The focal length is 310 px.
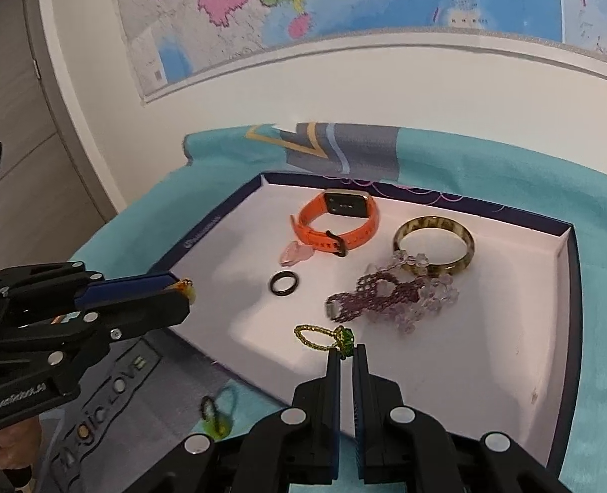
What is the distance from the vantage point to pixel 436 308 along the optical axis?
172mm

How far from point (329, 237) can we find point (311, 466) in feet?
0.576

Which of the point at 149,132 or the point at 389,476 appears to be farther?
the point at 149,132

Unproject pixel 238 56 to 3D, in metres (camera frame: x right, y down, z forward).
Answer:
(-0.102, -0.276, 0.378)

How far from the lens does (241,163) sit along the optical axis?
47.2 cm

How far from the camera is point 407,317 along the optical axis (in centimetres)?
16.9

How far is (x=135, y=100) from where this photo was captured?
642 mm

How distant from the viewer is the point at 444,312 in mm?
172

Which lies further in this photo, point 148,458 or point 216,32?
point 216,32

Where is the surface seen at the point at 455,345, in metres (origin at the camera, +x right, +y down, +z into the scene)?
(0.086, 0.055, 0.152)

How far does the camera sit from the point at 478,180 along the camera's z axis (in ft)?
0.850

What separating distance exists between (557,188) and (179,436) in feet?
1.174

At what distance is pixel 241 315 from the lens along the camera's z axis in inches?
8.38

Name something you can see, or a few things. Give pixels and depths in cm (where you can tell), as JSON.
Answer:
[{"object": "shallow white tray", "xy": [501, 361], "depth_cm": 13.5}, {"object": "purple bead bracelet", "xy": [392, 300]}, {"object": "orange watch", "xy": [342, 225]}, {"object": "pink charm", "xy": [295, 253], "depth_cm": 24.0}, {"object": "black ring", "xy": [284, 282]}, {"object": "green-yellow trinket", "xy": [216, 415], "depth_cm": 15.4}]

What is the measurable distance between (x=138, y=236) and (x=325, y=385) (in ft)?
1.192

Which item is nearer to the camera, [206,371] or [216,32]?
[206,371]

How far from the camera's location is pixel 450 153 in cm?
26.8

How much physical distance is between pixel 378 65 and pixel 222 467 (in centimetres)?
34.3
